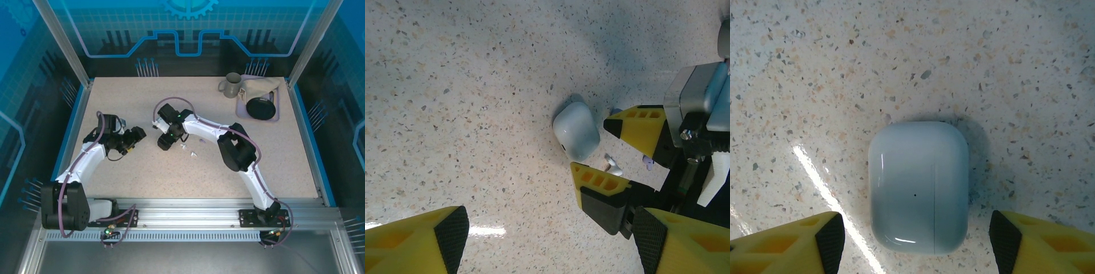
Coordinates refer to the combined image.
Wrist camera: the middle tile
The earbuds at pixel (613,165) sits 28.8 centimeters from the camera.
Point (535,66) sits 19.7 centimeters from the camera.
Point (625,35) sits 26.5 centimeters from the camera.
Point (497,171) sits 19.3 centimeters from the camera.
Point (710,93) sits 11.4 centimeters from the camera.
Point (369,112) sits 13.3 centimeters from the camera.
